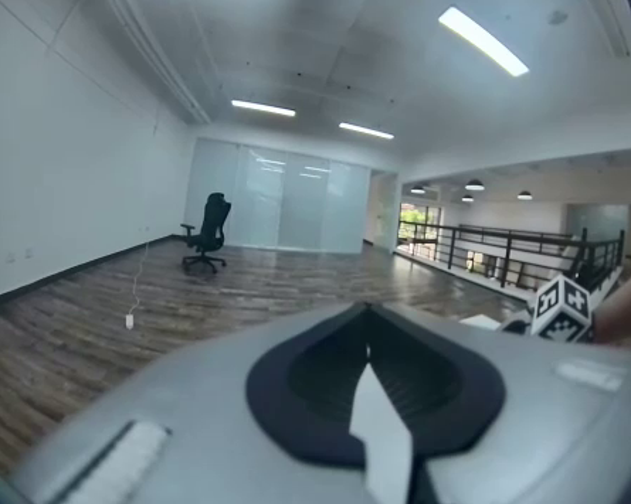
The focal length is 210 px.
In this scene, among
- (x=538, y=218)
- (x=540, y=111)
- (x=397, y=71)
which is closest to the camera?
(x=540, y=111)

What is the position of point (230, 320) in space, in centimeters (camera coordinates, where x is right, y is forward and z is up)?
(-77.7, 198.0, -63.7)

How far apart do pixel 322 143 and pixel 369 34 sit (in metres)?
2.767

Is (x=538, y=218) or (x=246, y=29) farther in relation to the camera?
(x=538, y=218)

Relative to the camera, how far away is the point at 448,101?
113.57 inches

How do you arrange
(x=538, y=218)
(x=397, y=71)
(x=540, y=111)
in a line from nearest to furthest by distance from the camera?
(x=540, y=111) < (x=397, y=71) < (x=538, y=218)

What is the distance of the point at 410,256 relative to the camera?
491.1cm

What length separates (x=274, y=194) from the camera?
4644 mm

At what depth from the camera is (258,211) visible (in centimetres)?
465.5

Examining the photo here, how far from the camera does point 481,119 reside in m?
2.594

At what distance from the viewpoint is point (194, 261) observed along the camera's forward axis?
307.3 cm

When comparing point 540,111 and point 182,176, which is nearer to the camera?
point 540,111

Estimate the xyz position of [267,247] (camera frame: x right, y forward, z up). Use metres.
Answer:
(-1.065, 4.828, 0.095)

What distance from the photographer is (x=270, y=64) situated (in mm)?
2946

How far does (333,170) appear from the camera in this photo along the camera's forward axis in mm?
4763

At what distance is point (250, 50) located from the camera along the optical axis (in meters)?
2.594

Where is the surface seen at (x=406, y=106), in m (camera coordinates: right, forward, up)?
(1.848, 3.540, 3.057)

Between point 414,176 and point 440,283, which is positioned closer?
point 440,283

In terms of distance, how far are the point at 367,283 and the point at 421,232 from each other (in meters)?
2.586

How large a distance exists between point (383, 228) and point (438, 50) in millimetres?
4384

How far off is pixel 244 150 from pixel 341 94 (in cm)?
241.4

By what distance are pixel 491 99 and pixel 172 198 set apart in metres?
6.505

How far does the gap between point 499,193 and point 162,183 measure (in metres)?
7.344
